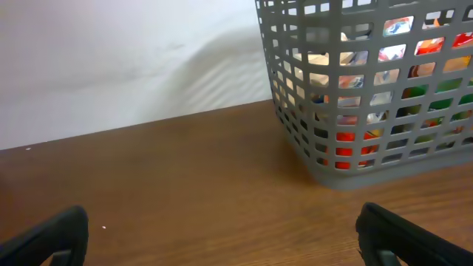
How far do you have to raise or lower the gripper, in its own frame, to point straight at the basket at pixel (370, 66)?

Move the gripper 3.1 centimetres up.

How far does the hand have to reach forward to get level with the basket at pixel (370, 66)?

Close to 15.0 centimetres.

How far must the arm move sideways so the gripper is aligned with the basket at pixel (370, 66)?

Roughly 12.2 centimetres to the right.

